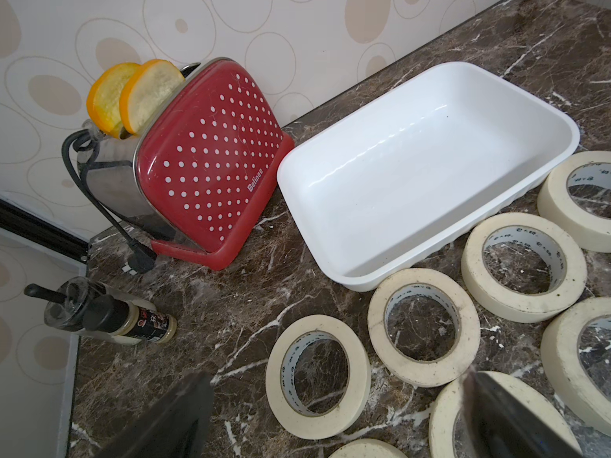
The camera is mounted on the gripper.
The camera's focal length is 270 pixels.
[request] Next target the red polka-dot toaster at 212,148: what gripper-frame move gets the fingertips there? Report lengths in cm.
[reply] left 16.6; up 2.5; forward 30.3
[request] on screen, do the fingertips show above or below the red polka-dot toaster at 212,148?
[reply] below
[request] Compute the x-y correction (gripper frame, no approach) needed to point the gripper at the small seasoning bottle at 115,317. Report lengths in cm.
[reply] left 26.8; down 13.9
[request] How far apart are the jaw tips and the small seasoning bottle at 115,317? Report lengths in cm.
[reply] 35.2
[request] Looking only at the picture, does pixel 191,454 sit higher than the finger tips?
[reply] no
